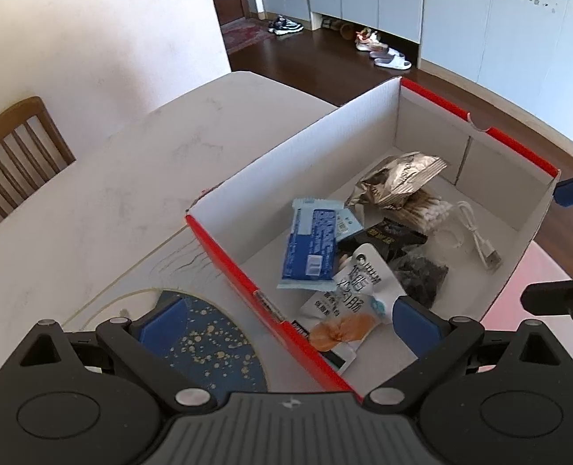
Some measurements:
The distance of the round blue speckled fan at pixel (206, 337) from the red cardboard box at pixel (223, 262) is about 11cm.
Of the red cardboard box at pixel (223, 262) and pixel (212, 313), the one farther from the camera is pixel (212, 313).
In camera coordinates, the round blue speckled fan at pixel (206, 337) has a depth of 30cm.
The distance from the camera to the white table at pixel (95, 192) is 45cm.
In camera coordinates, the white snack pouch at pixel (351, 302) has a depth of 27cm.
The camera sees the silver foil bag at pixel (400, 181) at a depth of 30cm.
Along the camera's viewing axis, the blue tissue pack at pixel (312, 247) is 30cm out.
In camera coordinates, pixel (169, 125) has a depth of 52cm.
